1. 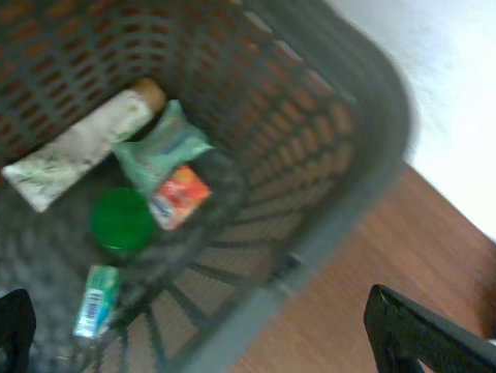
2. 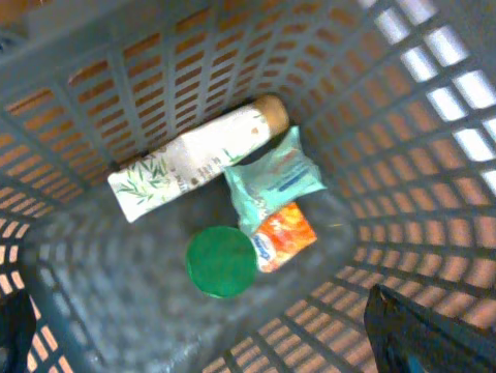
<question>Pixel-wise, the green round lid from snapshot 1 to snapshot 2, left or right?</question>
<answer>right</answer>
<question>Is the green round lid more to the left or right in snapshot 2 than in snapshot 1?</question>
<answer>right</answer>
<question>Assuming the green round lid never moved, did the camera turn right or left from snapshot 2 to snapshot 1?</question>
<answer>right</answer>
